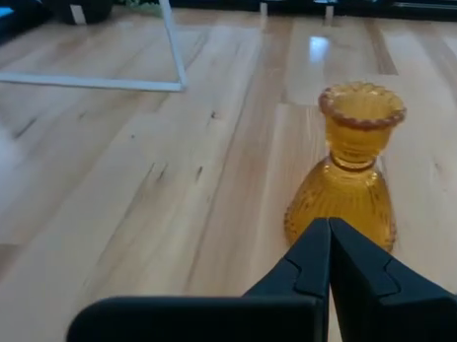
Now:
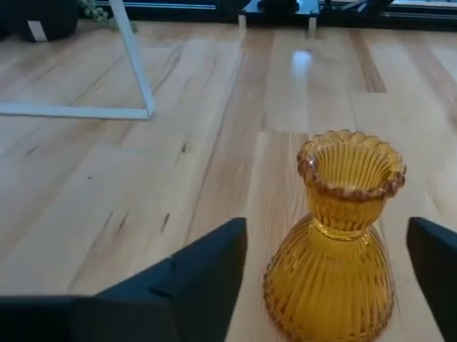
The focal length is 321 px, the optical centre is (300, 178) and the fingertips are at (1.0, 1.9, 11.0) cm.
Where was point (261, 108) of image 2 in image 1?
[281, 85]
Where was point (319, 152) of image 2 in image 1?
[336, 97]
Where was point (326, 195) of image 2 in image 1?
[341, 124]
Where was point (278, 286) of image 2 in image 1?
[296, 220]
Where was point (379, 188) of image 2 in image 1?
[384, 119]
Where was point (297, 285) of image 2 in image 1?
[313, 215]
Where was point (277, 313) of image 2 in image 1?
[295, 239]
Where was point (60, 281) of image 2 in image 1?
[114, 215]
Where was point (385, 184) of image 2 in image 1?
[389, 117]
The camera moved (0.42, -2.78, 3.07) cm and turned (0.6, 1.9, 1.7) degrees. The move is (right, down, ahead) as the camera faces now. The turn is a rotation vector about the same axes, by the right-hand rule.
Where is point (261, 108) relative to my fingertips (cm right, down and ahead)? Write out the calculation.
In image 1: (281, 85)
Lens distortion: small
Without the rotation = (281, 85) rotated by (-0.6, -1.9, -1.7) degrees = (268, 89)
Parallax in y = 89 - 108 = -19 px
Pixels from centre = 89 - 178 = -89 px
Depth = (focal length · move down - pixels from centre · move ahead) / parallax = (321 · (-2.78) - (-89) · 3.07) / (-19) = (-892.38 - (-273.23)) / (-19) = -619.15 / (-19) = 32.6 cm
Right of the camera = (x - centre x) · depth / focal length = (261 - 300) · 32.6 / 321 = -4.0 cm
Down from the camera = (y - centre y) · depth / focal length = (108 - 178) · 32.6 / 321 = -7.1 cm
From the fingertips = (right, down, depth) - fingertips = (-4.0, -7.1, 32.6) - (1.0, 1.9, 11.0) = (-5.0, -9.0, 21.6) cm
Would the fingertips close on that exact spot? no
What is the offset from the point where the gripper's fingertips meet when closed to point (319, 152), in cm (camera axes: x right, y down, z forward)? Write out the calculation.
In image 1: (336, 97)
Lens distortion: small
Without the rotation = (336, 97) rotated by (-0.6, -1.9, -1.7) degrees = (323, 100)
Parallax in y = 100 - 152 = -52 px
Pixels from centre = 100 - 178 = -78 px
Depth = (focal length · move down - pixels from centre · move ahead) / parallax = (321 · (-2.78) - (-78) · 3.07) / (-52) = (-892.38 - (-239.46)) / (-52) = -652.92 / (-52) = 12.6 cm
Right of the camera = (x - centre x) · depth / focal length = (319 - 300) · 12.6 / 321 = 0.7 cm
Down from the camera = (y - centre y) · depth / focal length = (152 - 178) · 12.6 / 321 = -1.0 cm
From the fingertips = (right, down, depth) - fingertips = (0.7, -1.0, 12.6) - (1.0, 1.9, 11.0) = (-0.3, -2.9, 1.6) cm
Would the fingertips close on that exact spot? no
